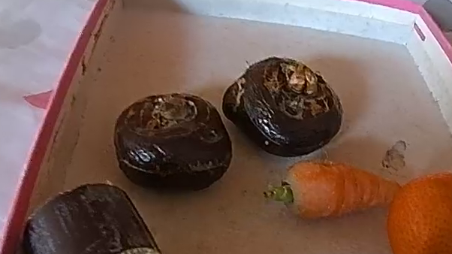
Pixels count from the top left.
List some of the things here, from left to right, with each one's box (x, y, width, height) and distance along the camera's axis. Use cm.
1. dark purple cylindrical chunk: [113, 93, 119, 97]; 15.3 cm
2. dark purple cylindrical chunk: [222, 57, 120, 100]; 17.7 cm
3. orange carrot piece: [265, 162, 134, 57]; 15.6 cm

